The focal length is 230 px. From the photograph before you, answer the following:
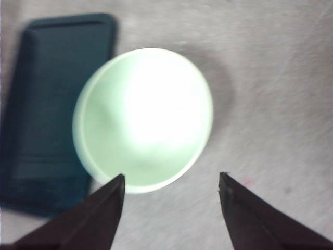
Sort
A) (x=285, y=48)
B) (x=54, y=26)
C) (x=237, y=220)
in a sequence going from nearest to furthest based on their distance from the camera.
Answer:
(x=237, y=220) → (x=285, y=48) → (x=54, y=26)

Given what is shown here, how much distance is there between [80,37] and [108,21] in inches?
1.83

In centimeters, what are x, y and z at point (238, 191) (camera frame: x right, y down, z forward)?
(2.9, 2.9, 10.1)

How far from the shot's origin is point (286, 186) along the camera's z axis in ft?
0.753

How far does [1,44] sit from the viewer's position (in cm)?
37.2

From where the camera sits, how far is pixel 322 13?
246 mm

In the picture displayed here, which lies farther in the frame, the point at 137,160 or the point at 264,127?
the point at 137,160

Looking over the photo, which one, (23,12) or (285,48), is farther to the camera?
(23,12)

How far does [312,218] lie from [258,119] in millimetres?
104

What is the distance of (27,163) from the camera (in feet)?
1.028

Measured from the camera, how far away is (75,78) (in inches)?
12.43

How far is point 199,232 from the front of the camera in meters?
0.245

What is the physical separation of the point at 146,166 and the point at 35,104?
7.38 inches

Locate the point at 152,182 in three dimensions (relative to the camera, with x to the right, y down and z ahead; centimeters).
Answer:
(-1.7, 5.3, 21.6)

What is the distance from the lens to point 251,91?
25.3cm

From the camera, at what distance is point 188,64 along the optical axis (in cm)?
23.3

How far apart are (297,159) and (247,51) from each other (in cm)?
12.5
